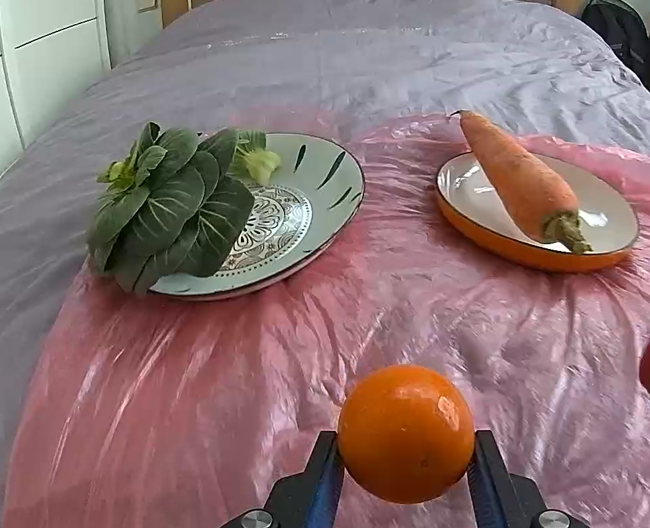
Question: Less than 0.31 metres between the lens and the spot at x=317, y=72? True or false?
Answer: false

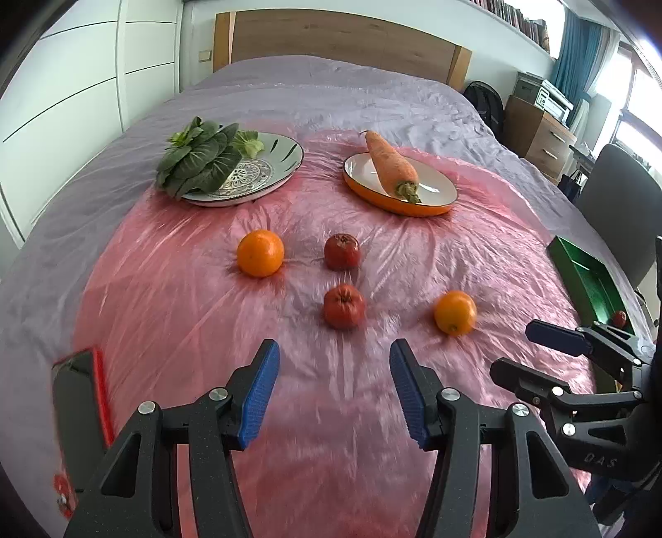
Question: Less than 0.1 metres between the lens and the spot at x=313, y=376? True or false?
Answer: false

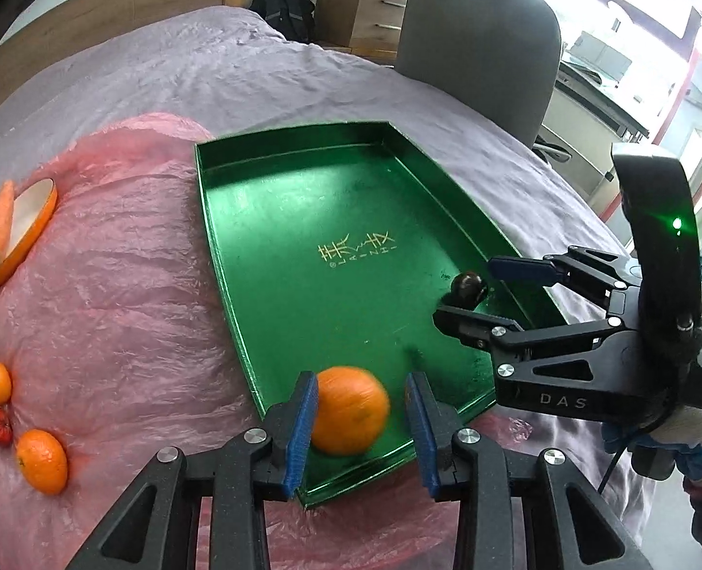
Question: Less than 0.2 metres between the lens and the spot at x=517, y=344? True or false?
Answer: true

